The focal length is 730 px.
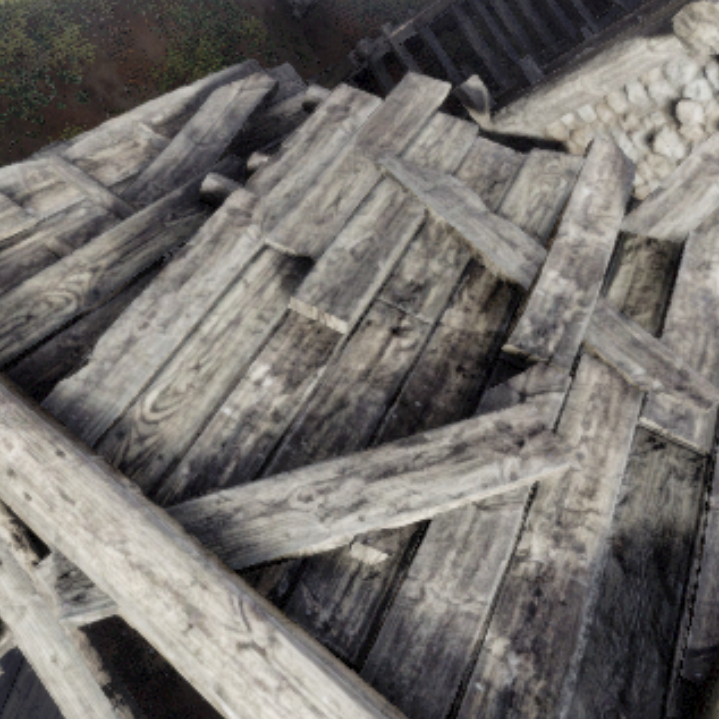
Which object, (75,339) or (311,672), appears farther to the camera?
(75,339)

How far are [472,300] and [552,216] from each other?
1085 millimetres

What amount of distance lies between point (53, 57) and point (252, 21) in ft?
16.2

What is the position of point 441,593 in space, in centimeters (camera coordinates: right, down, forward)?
(33, 104, 355)

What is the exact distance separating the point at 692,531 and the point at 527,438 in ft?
3.01

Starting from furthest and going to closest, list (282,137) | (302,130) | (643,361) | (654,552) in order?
1. (282,137)
2. (302,130)
3. (643,361)
4. (654,552)

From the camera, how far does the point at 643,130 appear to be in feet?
29.6

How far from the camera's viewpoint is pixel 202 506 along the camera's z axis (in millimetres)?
3448

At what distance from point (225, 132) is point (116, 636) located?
642 centimetres

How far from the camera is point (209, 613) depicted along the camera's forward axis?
3.04m

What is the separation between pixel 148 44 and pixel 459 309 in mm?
11230

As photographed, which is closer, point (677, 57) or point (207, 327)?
point (207, 327)

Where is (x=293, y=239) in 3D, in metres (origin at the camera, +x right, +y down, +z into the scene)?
(-0.45, -0.79, 4.66)

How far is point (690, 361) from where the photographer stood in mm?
4784

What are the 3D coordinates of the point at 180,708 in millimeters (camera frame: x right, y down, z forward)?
(-2277, 4257, 9110)

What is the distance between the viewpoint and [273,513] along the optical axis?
3503 mm

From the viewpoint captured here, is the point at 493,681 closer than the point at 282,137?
Yes

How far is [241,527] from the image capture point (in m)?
3.44

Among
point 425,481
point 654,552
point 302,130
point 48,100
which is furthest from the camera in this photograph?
point 48,100

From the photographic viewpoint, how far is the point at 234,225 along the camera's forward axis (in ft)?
15.2

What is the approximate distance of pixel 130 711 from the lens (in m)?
4.64

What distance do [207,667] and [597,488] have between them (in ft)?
7.22

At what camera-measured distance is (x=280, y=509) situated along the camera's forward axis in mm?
3523
